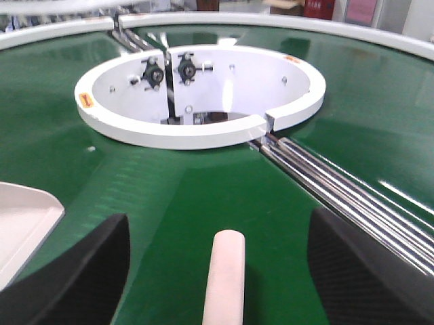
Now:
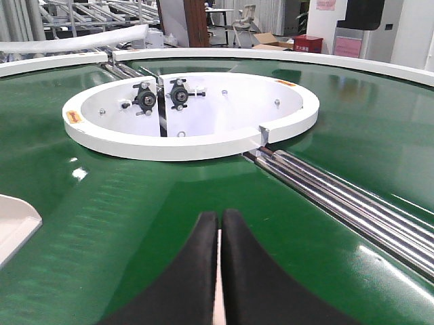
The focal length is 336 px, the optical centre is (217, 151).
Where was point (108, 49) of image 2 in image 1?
[114, 9]
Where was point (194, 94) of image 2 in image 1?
[202, 69]
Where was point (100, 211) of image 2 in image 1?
[116, 201]
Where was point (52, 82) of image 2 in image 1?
[61, 54]
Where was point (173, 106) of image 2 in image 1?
[180, 81]
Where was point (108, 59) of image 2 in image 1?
[114, 26]
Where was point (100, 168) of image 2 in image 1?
[114, 155]
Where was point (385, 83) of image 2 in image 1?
[394, 58]
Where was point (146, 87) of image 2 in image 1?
[154, 63]
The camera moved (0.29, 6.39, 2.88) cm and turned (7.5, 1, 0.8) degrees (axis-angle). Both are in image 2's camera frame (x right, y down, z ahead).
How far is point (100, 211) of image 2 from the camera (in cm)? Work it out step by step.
Match in image 1: (116, 201)
Lens distortion: small
Corrected for the turn = (116, 201) rotated by (-7.5, -1, -0.8) degrees = (108, 249)
Parallax in y = 249 - 211 = 38 px
Pixels from centre = 249 - 151 = 98 px
Depth = (focal length * move down - pixels from centre * move ahead) / parallax = (336 * 6.39 - 98 * 2.88) / 38 = (2147.04 - 282.24) / 38 = 1864.8 / 38 = 49.1 cm
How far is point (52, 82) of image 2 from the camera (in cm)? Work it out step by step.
Match in image 1: (61, 54)
Lens distortion: small
Corrected for the turn = (61, 54) rotated by (-7.5, -1, -0.8) degrees = (57, 102)
Parallax in y = 102 - 82 = 20 px
Pixels from centre = 102 - 151 = -49 px
Depth = (focal length * move down - pixels from centre * move ahead) / parallax = (336 * 6.39 - (-49) * 2.88) / 20 = (2147.04 - (-141.12)) / 20 = 2288.16 / 20 = 114.4 cm
